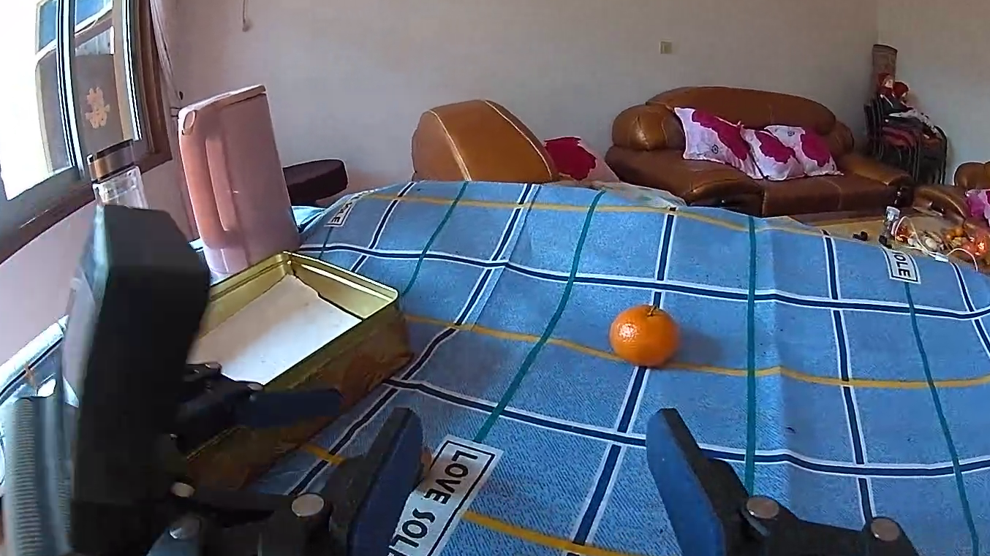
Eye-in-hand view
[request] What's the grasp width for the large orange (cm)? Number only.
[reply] 5
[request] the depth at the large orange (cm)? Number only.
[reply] 30
